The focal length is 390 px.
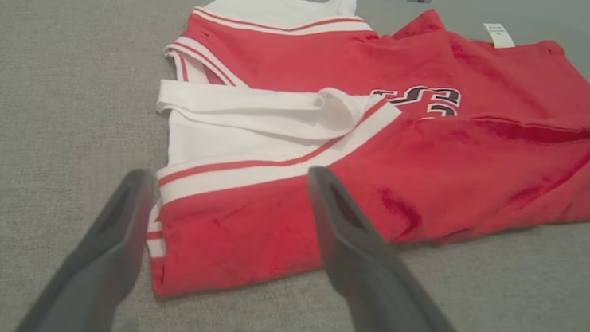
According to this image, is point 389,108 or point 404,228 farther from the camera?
point 389,108

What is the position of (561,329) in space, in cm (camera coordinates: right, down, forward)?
(13.6, 8.4, 21.9)

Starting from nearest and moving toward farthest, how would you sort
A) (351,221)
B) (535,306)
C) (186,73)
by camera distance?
(351,221) < (535,306) < (186,73)

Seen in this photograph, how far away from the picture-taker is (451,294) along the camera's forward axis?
21.0 centimetres

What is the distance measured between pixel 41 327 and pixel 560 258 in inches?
10.73

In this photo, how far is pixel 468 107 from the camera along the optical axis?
30.3cm

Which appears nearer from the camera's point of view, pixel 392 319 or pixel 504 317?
pixel 392 319

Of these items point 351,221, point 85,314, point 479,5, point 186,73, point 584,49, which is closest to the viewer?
point 85,314

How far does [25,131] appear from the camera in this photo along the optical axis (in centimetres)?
18.9

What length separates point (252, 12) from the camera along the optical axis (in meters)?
0.340

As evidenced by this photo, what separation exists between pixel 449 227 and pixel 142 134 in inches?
6.65

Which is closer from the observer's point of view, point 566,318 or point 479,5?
point 566,318

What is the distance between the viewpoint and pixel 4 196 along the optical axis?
164 mm

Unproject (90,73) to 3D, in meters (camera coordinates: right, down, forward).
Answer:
(-0.130, -0.059, 0.232)

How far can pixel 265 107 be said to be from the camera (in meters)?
0.220

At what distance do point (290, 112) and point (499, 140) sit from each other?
6.07 inches

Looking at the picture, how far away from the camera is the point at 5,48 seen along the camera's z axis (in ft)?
0.746

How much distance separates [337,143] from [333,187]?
131 millimetres

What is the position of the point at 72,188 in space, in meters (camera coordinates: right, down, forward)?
(-0.107, 0.011, 0.177)

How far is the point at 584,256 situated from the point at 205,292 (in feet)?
0.747

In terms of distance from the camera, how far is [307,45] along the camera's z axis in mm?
309

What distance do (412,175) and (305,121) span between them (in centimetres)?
6.4

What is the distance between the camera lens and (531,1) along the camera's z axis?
939mm
